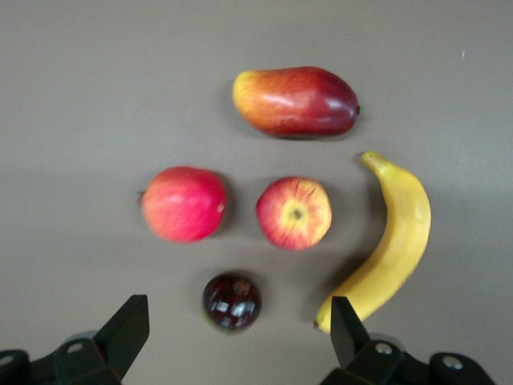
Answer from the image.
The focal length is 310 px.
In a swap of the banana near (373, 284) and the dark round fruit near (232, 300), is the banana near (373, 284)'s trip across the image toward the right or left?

left

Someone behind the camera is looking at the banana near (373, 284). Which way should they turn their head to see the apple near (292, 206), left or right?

left

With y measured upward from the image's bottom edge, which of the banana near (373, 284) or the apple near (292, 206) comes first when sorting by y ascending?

the banana

